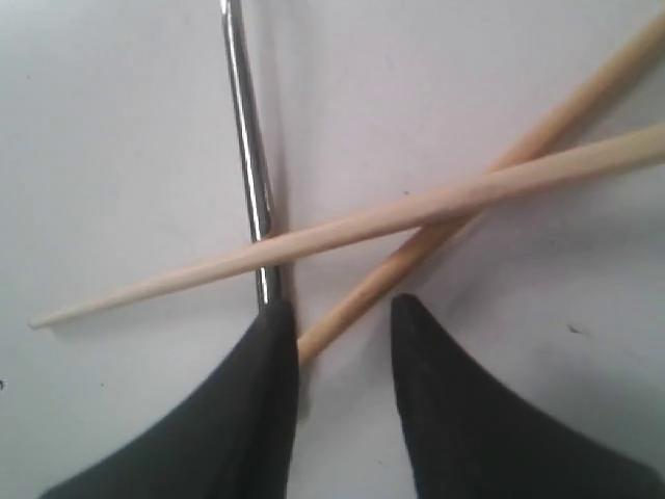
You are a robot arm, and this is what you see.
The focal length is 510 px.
The spoon located at (247,155): still ahead of the fingertips after they advance 0.019 metres in the direction they face?
A. Yes
B. No
=> A
What's the lateral misalignment of the spoon located at (247,155) relative to the jaws?
A. left by 0.02 metres
B. right by 0.02 metres
=> A
In the robot's wrist image, does the tool tip move up or down to aim at the spoon located at (247,155)?
A. down
B. up
=> B
